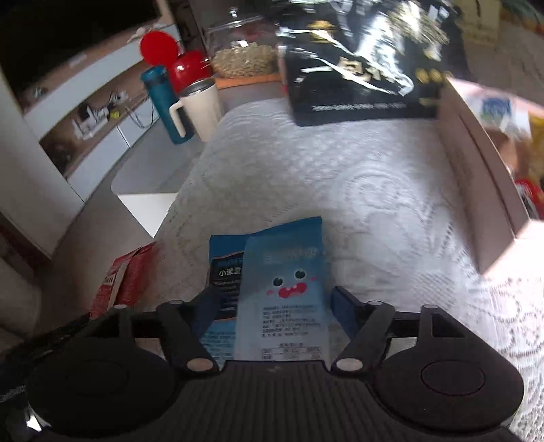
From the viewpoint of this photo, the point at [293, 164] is 0.24m away.
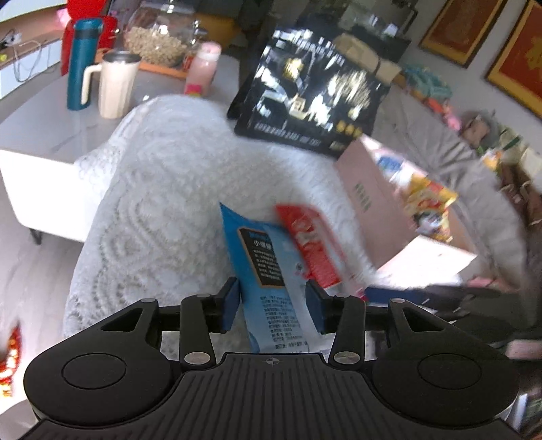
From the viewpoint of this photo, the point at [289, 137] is 0.35m away.
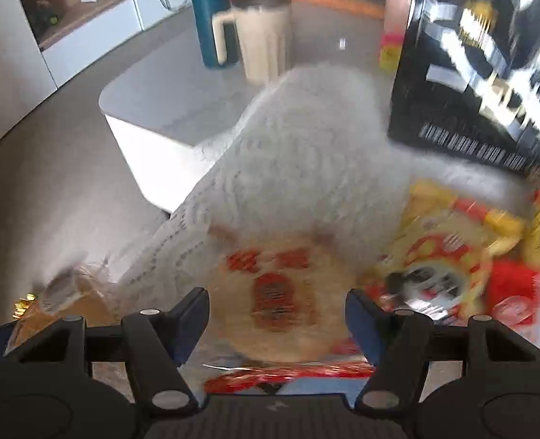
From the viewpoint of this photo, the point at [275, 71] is 0.52m away.
